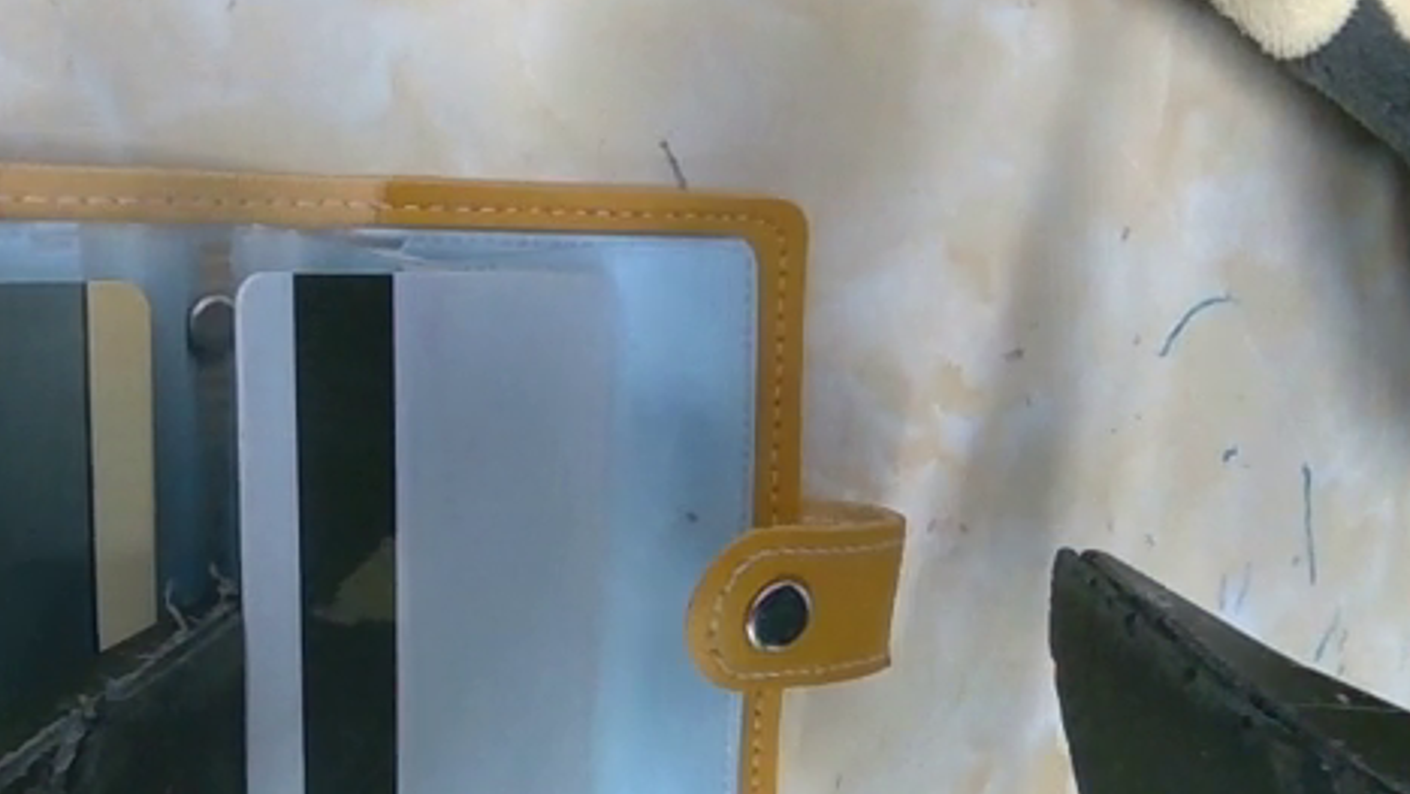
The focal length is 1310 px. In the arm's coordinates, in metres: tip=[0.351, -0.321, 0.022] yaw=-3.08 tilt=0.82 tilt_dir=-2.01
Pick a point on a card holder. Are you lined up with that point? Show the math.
Card holder: pixel (58, 279)
Spot straight below the gripper: (618, 550)
Gap right in the picture ≈ -0.062 m
Gap up in the picture ≈ 0.036 m
Picture right, in the arm's axes = (cos(yaw), sin(yaw)) = (cos(-3.08), sin(-3.08)) = (-0.998, -0.062)
Picture up, in the arm's axes = (-sin(yaw), cos(yaw)) = (0.062, -0.998)
Move = gap right × picture right + gap up × picture up = -0.062 × (-0.998, -0.062) + 0.036 × (0.062, -0.998) = (0.064, -0.032) m
Target = tip + move = (0.351, -0.321) + (0.064, -0.032) = (0.415, -0.353) m
Length of the move = √(0.064² + (-0.032)²) = 0.072 m
Lined up (within 0.02 m)? 0.072 ≥ 0.02, so no
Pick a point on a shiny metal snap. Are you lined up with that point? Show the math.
Shiny metal snap: pixel (777, 614)
Spot straight below the gripper: (618, 550)
Gap right in the picture ≈ 0.015 m
Gap up in the picture ≈ -0.006 m
Picture right, in the arm's axes = (cos(yaw), sin(yaw)) = (cos(-3.08), sin(-3.08)) = (-0.998, -0.062)
Picture up, in the arm's axes = (-sin(yaw), cos(yaw)) = (0.062, -0.998)
Move = gap right × picture right + gap up × picture up = 0.015 × (-0.998, -0.062) + (-0.006) × (0.062, -0.998) = (-0.015, 0.005) m
Target = tip + move = (0.351, -0.321) + (-0.015, 0.005) = (0.336, -0.316) m
Length of the move = √((-0.015)² + 0.005²) = 0.016 m
Lined up (within 0.02 m)? 0.016 < 0.02, so yes
